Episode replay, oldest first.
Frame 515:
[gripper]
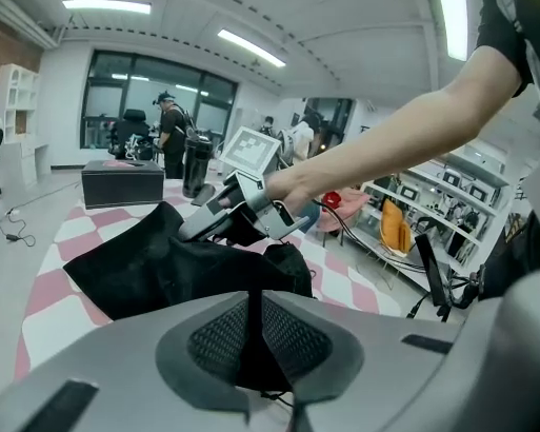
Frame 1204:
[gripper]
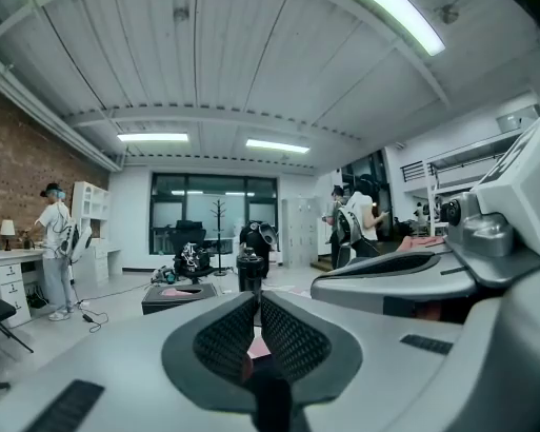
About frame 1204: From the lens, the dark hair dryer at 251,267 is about 1.5 ft away.
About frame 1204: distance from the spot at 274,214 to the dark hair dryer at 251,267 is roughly 13.4 ft
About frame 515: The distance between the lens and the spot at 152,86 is 7.5 ft.
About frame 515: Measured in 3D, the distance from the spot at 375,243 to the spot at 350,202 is 2.4 ft.
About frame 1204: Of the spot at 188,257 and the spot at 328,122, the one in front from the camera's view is the spot at 188,257.
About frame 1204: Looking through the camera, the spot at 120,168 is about 9.3 ft away.
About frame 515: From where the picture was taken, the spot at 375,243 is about 7.1 ft away.
